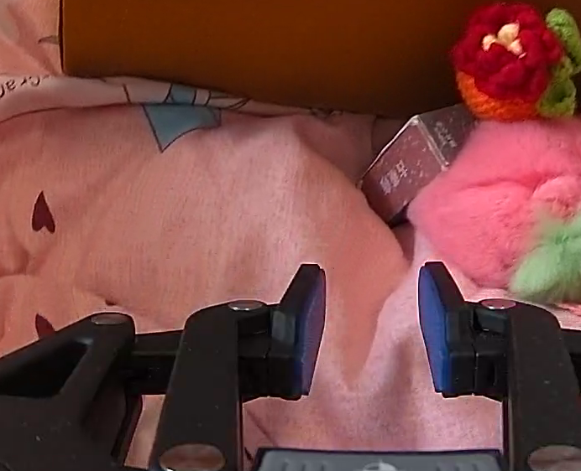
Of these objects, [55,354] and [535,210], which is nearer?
[55,354]

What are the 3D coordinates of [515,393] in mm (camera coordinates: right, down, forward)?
(28, 21, 77)

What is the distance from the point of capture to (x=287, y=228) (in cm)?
21.1

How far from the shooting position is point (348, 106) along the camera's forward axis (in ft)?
0.88

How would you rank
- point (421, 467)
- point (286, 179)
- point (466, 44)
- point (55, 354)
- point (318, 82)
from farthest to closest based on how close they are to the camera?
point (318, 82)
point (286, 179)
point (466, 44)
point (55, 354)
point (421, 467)

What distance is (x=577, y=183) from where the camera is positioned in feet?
0.65

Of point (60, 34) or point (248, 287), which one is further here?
point (60, 34)

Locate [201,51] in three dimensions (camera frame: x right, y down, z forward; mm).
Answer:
(-35, -69, 231)

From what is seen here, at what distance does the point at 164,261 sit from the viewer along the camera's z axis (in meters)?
0.21

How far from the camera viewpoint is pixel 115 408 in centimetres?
8.7

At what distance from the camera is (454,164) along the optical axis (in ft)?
0.71

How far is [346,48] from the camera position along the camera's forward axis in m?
0.23

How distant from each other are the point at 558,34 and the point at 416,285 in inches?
3.96

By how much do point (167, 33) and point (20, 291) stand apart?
0.11 meters

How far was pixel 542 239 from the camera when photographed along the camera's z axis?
19.3 cm

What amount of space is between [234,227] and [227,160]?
0.096ft

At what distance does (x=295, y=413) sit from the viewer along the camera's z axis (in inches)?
7.44

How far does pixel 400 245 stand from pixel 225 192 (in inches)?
2.77

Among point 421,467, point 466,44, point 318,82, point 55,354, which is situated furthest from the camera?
point 318,82

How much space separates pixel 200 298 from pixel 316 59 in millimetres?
104

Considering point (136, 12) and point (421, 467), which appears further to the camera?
point (136, 12)

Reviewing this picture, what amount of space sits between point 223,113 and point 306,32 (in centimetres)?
5.1

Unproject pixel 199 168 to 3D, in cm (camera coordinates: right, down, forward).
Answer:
(-3.3, -2.3, 22.4)
